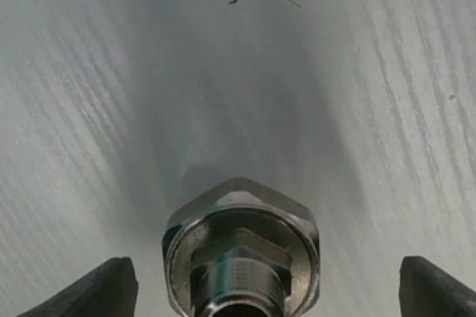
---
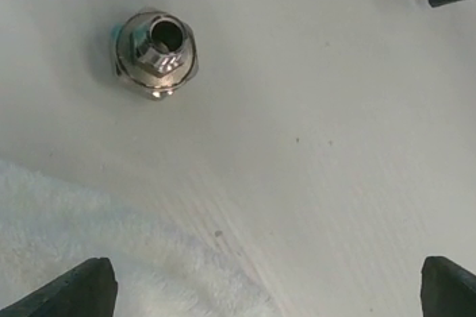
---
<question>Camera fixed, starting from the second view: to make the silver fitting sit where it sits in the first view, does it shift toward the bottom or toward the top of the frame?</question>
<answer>Toward the bottom</answer>
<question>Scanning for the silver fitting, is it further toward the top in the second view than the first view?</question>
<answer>Yes</answer>
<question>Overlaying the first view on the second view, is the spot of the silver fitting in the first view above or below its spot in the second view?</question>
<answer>Below</answer>
